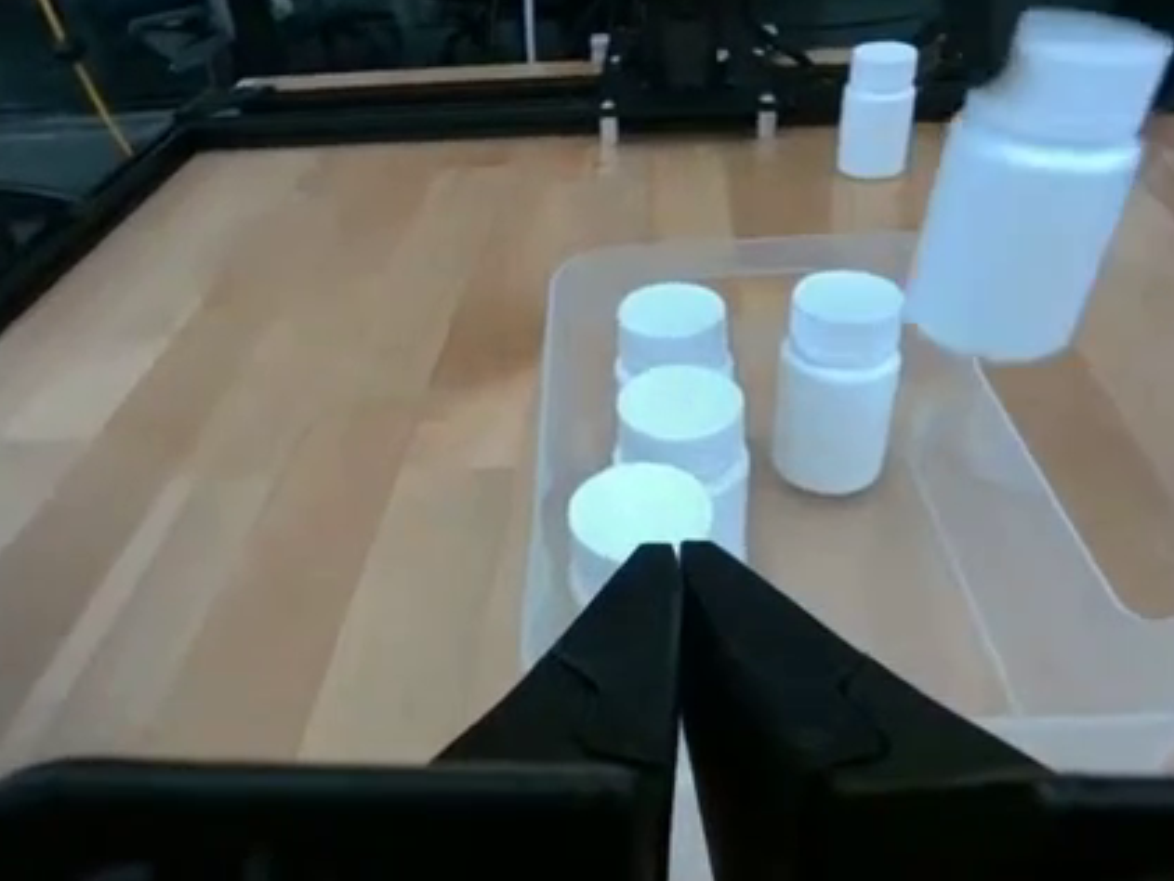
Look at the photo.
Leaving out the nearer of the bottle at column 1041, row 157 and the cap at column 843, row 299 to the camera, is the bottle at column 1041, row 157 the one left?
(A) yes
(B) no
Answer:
B
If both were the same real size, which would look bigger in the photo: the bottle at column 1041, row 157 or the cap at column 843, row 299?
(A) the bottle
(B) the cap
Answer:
A
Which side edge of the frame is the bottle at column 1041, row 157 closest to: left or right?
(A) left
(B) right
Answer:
B
